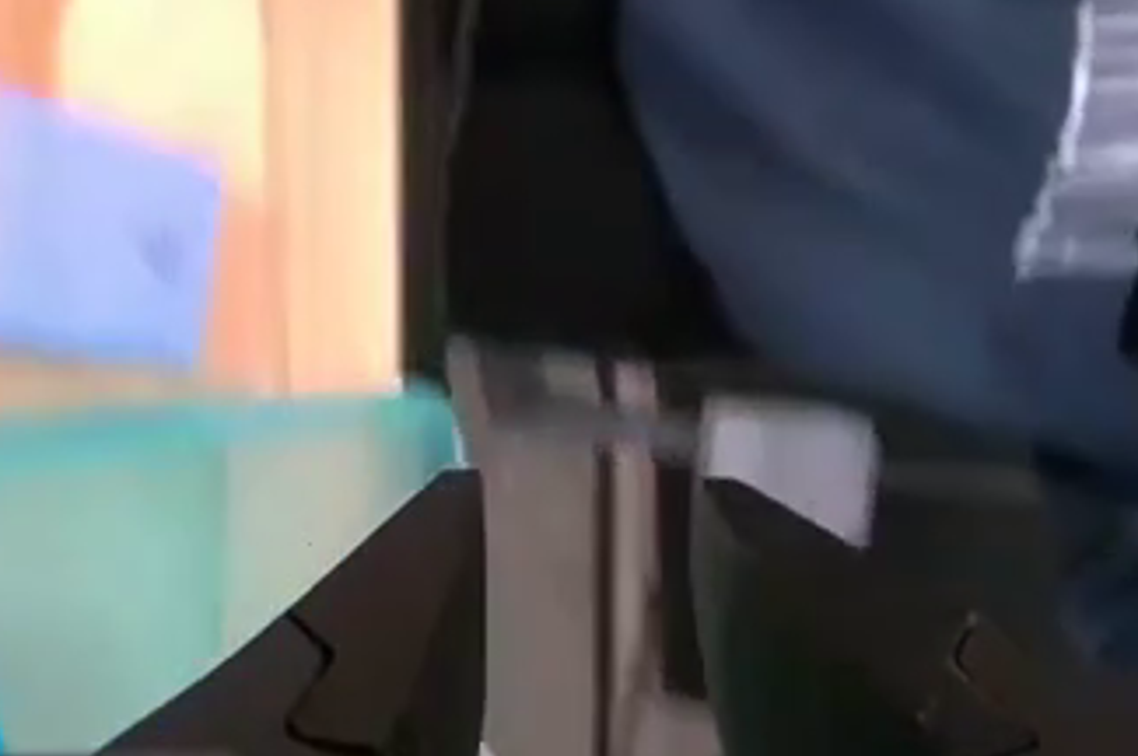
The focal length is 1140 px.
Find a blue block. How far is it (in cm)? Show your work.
Location: (54, 215)
Endpoints: (35, 350), (73, 108)
Apparent span = √((73 - 35)² + (350 - 108)²) = 245 px
Physical span ≈ 4.7 cm
Distance from the camera = focal length · physical span / apparent span = 1140 · 4.7 / 245 = 21.9 cm
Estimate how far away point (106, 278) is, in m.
0.227
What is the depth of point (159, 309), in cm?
24.1
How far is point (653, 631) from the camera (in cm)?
229.8
